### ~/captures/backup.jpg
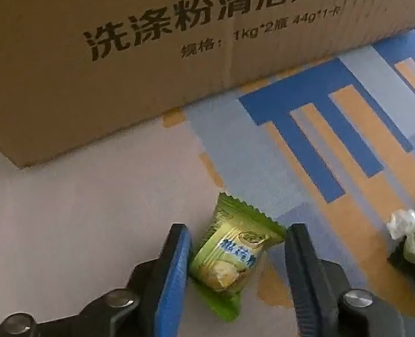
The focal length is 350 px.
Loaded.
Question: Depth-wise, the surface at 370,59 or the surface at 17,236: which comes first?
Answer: the surface at 17,236

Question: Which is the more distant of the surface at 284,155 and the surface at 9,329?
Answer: the surface at 284,155

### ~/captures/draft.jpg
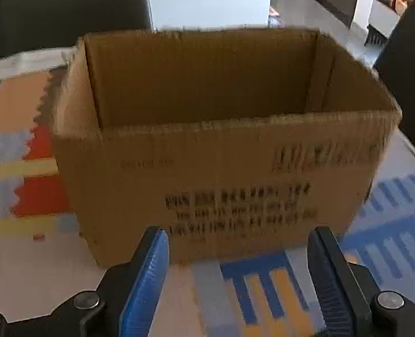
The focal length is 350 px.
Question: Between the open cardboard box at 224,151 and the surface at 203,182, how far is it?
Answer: around 2.9 cm

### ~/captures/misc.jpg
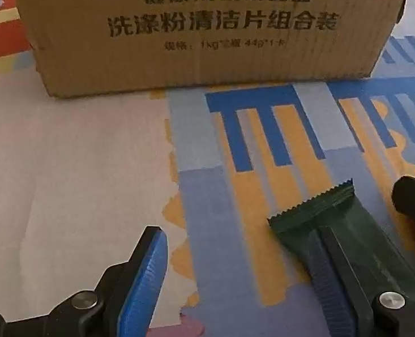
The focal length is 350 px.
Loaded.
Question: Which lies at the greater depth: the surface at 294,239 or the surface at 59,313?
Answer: the surface at 294,239

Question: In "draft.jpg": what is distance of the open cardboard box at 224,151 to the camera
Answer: around 20.5 cm

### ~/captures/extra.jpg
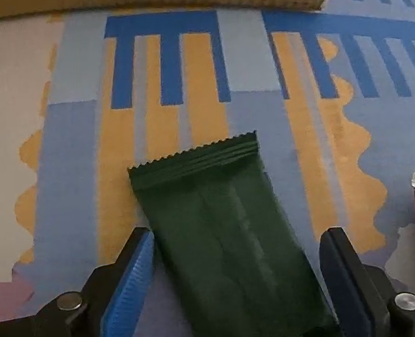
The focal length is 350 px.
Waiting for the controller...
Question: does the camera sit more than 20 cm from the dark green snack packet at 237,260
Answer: no

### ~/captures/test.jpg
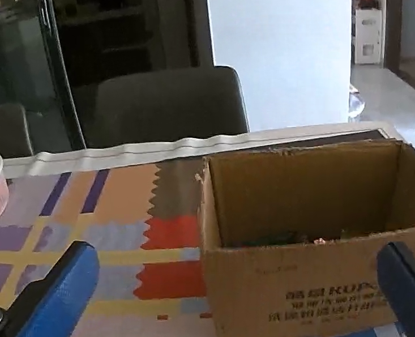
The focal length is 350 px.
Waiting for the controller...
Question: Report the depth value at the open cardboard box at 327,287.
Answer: around 26.9 cm

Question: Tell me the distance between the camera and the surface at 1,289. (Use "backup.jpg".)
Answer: around 12.4 cm

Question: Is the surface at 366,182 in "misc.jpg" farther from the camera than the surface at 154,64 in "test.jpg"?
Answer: no

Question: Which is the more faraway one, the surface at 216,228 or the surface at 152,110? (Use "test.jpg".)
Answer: the surface at 152,110

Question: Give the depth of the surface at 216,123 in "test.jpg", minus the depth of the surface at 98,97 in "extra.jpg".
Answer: 67.1 cm

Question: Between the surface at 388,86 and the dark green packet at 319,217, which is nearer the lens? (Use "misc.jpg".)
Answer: the dark green packet at 319,217

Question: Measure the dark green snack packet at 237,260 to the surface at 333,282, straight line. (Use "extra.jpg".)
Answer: around 3.3 cm

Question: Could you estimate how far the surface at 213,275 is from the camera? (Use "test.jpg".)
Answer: around 26.5 cm

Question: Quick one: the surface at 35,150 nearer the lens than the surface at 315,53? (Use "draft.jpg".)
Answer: no

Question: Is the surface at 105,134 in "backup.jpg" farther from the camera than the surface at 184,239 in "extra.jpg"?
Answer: yes

